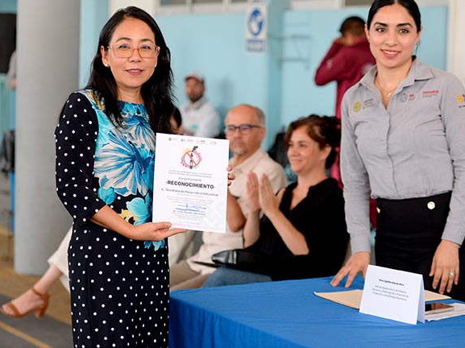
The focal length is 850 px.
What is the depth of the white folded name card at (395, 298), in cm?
236.3
